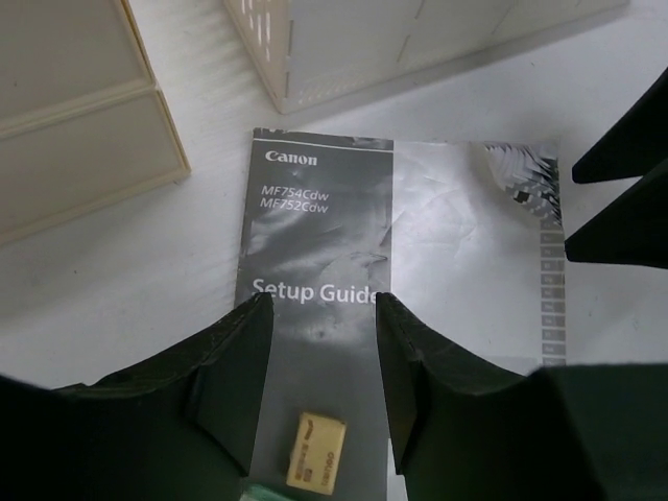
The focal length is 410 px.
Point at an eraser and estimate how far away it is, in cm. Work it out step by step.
Position in the image: (316, 453)
Endpoints: (294, 449), (340, 459)
Size in pixels = √((340 - 294)² + (459 - 449)²) = 47 px
True size ≈ 2.2 cm
Depth = focal length × true size / size in pixels = 410 × 2.2 / 47 = 19.2 cm
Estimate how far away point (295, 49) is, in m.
0.21
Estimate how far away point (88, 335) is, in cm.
20.8
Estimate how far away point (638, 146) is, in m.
0.24
